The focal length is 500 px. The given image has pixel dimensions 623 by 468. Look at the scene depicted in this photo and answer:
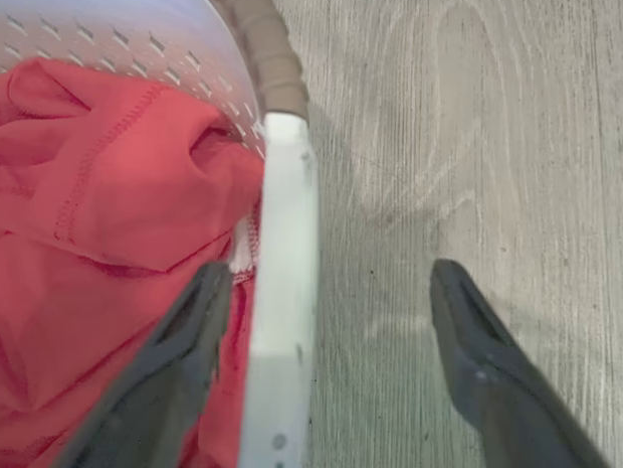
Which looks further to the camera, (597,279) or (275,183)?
(597,279)

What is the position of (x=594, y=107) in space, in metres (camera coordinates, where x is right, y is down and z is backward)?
(0.145, -0.065, -0.246)

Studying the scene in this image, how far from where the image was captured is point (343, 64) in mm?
258

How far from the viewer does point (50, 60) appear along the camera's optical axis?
0.556ft

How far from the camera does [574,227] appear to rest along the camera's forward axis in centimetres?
24.1

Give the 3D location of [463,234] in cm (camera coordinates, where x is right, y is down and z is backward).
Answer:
(7.5, 0.0, -24.4)

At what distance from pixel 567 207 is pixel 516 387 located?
194 millimetres

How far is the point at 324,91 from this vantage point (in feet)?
0.844

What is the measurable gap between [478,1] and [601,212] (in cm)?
12.8

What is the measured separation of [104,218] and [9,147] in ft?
0.170

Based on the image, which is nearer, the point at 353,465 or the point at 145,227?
the point at 145,227

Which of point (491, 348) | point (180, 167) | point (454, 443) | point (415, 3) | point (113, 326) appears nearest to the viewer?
point (491, 348)

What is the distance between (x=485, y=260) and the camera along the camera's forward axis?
242mm

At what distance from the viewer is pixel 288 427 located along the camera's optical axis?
3.07 inches

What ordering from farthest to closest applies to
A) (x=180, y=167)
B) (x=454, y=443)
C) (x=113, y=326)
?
(x=454, y=443)
(x=113, y=326)
(x=180, y=167)

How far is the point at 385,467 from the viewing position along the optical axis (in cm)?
23.4

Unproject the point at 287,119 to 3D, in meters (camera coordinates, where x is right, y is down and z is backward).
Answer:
(-0.005, -0.022, -0.095)

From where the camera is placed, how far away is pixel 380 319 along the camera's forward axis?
24.3cm

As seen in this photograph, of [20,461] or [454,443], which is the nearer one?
[20,461]

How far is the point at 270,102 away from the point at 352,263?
15.8 centimetres

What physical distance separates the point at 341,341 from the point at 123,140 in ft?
0.459

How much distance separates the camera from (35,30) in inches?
6.18

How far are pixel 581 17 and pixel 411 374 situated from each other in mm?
206
